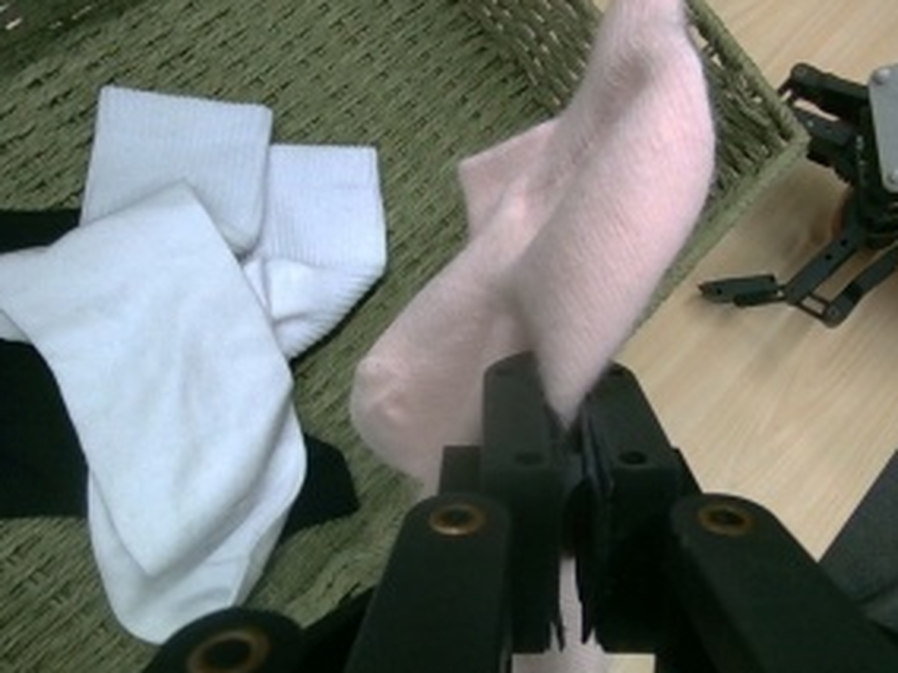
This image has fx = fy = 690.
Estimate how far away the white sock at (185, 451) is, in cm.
26.0
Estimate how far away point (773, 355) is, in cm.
39.4
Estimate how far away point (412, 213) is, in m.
0.33
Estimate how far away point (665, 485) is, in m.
0.08
